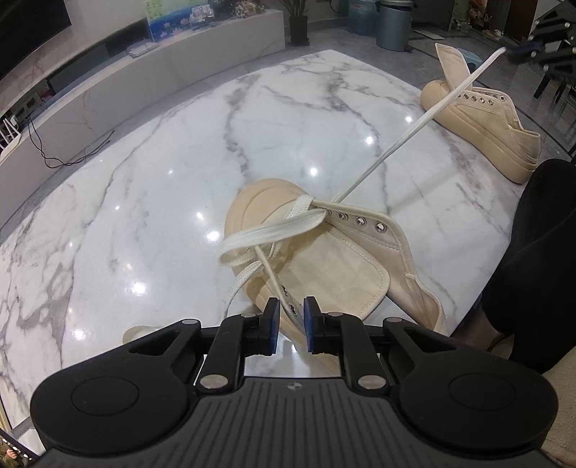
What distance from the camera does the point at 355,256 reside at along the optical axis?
215 millimetres

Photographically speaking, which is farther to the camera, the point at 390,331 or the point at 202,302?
the point at 202,302

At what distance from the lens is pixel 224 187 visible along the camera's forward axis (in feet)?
1.08

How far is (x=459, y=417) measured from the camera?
0.122 feet

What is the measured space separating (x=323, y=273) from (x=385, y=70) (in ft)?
5.25

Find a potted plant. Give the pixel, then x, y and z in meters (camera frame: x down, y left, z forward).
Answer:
(298, 21), at (-1.455, -0.036, 1.359)

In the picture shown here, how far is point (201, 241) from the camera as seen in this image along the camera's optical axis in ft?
0.96

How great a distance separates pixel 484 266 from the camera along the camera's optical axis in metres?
0.26

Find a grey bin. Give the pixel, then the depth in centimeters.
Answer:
(392,21), 129.6 centimeters

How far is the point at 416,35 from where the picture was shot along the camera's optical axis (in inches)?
70.02

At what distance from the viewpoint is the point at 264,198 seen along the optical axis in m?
0.24

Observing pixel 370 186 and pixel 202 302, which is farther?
pixel 370 186

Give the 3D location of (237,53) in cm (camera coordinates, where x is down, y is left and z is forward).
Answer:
(-110.9, 33.0, 129.8)

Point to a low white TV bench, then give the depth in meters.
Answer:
(151, 68), 1.048 meters

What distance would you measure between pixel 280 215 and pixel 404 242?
0.10 metres

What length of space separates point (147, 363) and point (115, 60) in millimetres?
1774

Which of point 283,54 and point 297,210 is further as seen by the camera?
point 283,54

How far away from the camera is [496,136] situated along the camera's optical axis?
0.31 metres

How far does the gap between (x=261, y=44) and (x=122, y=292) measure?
1663 millimetres

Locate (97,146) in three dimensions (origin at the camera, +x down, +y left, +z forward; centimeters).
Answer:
(-49.1, 102.8, 107.6)
